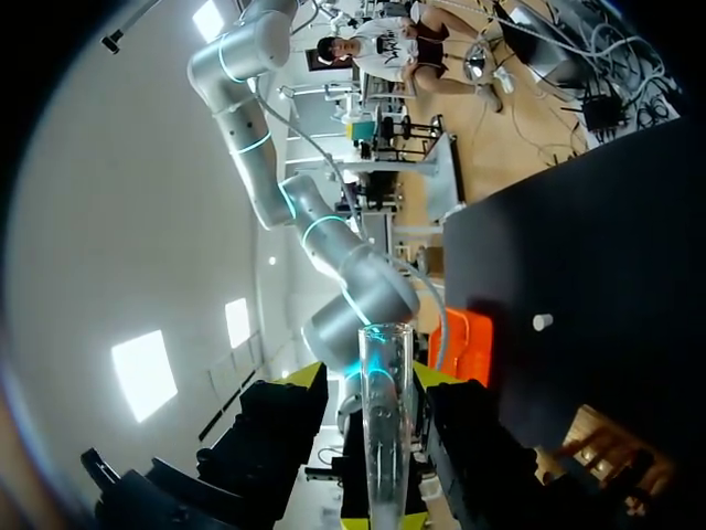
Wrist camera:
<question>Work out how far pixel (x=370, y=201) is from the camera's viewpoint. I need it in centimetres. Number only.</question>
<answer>464</answer>
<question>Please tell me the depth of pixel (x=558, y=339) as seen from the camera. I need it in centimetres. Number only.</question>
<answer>23</answer>
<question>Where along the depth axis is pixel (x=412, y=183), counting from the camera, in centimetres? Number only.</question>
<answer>343</answer>
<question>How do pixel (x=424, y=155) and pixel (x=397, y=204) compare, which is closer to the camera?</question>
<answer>pixel (x=424, y=155)</answer>
